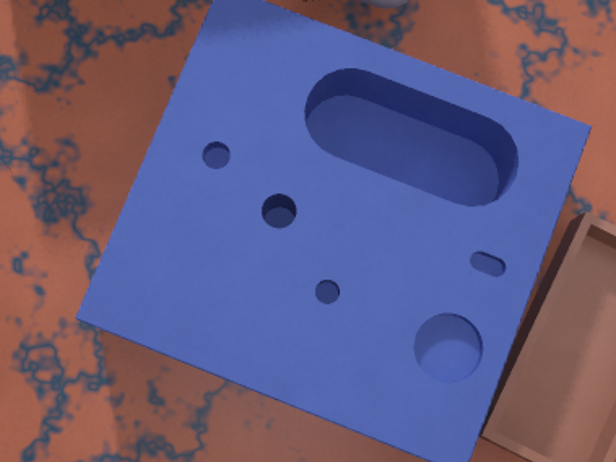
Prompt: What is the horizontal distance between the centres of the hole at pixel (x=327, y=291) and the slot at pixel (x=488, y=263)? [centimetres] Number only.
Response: 4.8

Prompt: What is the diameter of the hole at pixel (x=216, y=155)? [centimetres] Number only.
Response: 0.8

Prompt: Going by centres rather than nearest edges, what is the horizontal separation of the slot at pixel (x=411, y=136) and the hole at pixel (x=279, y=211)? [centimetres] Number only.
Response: 4.6

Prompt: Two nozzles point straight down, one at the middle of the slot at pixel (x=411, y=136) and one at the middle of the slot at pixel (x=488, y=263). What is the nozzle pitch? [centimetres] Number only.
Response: 4.4

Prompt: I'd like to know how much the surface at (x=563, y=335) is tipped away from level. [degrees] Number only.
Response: 0

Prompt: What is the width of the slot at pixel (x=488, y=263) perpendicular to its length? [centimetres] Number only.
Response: 0.6

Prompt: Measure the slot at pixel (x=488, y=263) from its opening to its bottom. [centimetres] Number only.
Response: 0.4

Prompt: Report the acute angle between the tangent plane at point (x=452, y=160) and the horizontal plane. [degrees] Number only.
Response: 0

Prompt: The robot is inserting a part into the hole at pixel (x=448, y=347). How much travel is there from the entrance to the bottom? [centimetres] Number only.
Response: 0.4

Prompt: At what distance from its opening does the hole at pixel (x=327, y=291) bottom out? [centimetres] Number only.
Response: 0.7

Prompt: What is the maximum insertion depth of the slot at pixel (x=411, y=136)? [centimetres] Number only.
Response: 2.3

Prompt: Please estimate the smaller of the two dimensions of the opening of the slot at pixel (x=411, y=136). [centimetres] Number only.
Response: 2.8

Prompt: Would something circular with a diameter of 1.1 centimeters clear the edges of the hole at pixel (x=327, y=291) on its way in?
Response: no

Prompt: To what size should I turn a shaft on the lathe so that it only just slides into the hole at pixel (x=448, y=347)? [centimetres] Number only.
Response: 2.0

